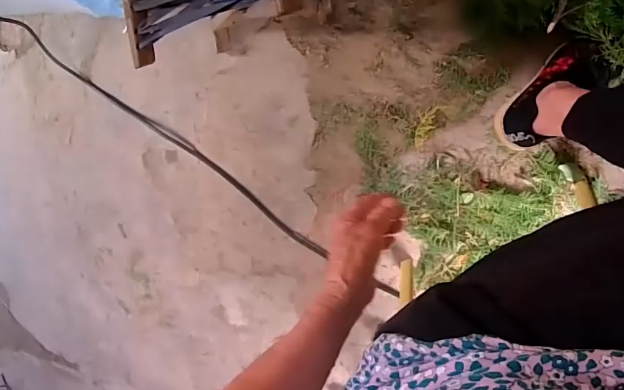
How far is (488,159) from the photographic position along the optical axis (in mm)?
650

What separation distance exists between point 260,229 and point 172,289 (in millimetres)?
292

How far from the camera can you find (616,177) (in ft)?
1.906

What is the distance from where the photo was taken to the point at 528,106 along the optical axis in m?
0.509

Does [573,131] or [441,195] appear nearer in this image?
[573,131]

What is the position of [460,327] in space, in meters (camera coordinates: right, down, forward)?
(0.095, 0.088, 0.276)

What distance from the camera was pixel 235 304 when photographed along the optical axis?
90.7 cm

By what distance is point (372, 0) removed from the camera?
65.9 cm

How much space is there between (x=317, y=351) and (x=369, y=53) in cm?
47.8

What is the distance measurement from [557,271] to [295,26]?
0.587m

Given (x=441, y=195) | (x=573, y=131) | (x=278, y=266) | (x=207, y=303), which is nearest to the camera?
(x=573, y=131)

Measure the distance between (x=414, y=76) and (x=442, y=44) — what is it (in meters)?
0.067

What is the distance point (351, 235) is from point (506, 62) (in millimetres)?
379

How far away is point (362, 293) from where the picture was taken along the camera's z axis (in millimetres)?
426

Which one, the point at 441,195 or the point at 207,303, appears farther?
the point at 207,303

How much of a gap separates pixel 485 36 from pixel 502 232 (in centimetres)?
30.8

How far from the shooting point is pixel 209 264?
89.9cm

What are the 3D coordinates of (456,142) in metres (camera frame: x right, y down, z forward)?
(0.217, -0.082, 0.660)

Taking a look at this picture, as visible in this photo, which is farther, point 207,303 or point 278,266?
point 207,303

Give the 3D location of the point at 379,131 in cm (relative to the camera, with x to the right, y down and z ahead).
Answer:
(10.6, -10.2, 71.4)

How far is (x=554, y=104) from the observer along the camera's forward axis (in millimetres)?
465

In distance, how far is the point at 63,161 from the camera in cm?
98.5

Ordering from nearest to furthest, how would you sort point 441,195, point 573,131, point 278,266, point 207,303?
1. point 573,131
2. point 441,195
3. point 278,266
4. point 207,303
